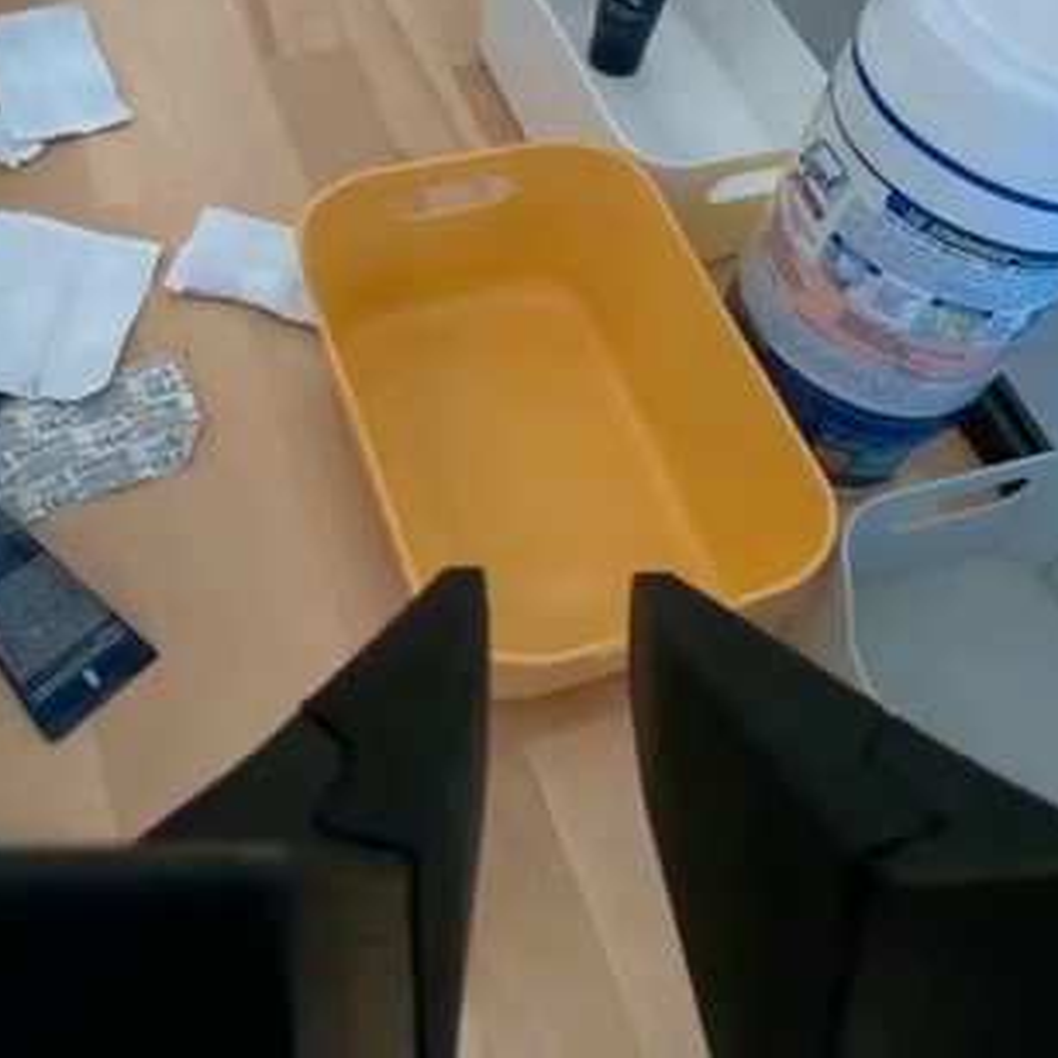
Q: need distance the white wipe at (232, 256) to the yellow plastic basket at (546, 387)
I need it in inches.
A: 5.9 in
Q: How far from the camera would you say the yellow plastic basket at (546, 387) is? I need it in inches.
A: 18.8 in
